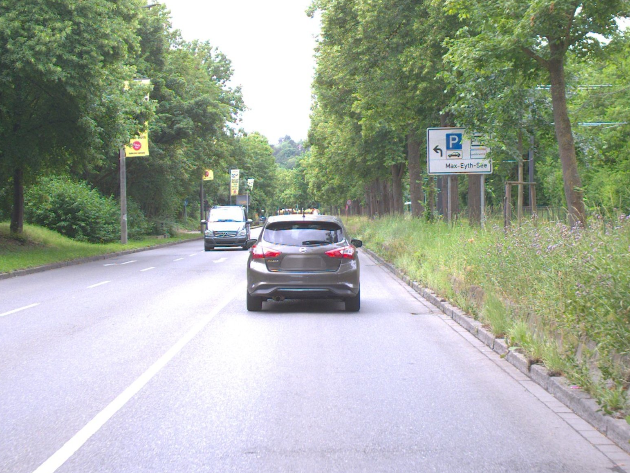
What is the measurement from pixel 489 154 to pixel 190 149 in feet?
144

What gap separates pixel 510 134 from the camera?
1241 inches

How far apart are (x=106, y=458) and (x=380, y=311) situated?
1321cm

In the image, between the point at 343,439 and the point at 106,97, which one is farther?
the point at 106,97

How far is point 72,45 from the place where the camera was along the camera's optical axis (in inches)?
1698

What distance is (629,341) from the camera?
1059 cm

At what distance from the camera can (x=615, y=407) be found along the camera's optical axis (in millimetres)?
10027

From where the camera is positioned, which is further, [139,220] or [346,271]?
[139,220]

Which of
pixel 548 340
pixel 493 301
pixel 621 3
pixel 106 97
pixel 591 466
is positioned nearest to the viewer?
pixel 591 466

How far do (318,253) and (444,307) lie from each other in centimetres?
302

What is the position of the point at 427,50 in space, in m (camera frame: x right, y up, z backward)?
(2.93, 4.84, -36.58)

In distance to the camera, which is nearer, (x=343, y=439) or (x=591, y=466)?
(x=591, y=466)

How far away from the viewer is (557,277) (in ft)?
50.0

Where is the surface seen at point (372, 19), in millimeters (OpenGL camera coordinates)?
(1621, 6100, -39740)

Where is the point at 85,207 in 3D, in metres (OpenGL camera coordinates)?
(-10.69, 1.36, -65.38)

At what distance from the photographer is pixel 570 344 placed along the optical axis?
41.2 ft

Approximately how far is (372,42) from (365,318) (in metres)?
19.4

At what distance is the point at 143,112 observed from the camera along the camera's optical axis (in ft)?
161

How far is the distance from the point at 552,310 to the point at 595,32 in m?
10.8

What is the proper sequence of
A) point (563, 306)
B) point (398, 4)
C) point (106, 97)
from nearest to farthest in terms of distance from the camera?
point (563, 306)
point (398, 4)
point (106, 97)

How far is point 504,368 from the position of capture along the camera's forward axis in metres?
14.1

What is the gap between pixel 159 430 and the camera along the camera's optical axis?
9948 millimetres

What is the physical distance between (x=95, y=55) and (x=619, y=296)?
34.3 metres
